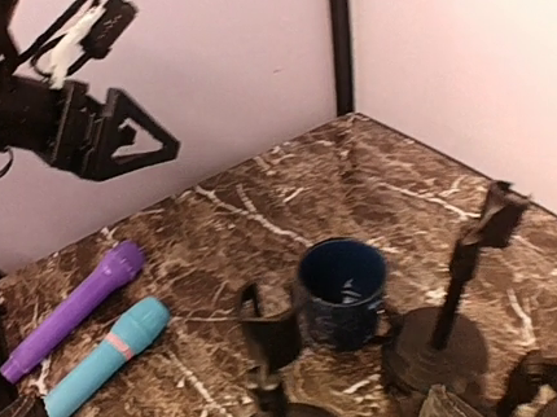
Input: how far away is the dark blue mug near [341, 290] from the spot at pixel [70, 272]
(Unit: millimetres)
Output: 367 mm
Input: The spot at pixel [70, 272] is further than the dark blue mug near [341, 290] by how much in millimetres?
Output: 87 mm
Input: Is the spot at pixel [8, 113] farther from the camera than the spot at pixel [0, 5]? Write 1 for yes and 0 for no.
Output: 1
